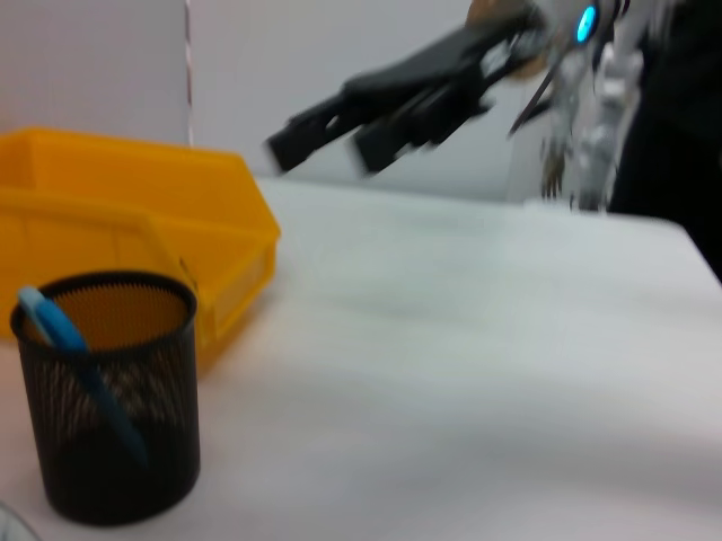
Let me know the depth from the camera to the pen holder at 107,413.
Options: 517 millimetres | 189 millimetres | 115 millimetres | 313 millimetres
313 millimetres
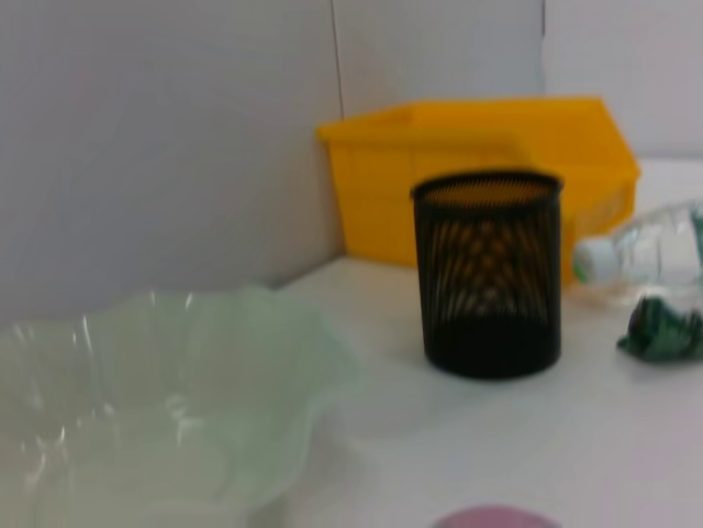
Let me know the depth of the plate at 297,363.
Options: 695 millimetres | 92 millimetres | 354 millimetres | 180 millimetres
354 millimetres
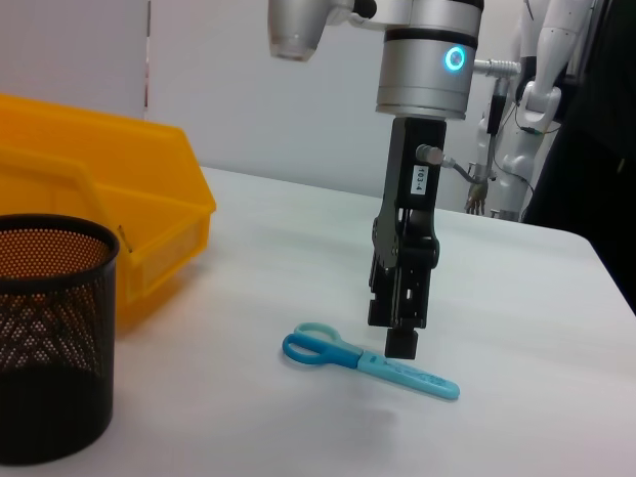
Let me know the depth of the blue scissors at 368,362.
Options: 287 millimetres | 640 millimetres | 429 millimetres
429 millimetres
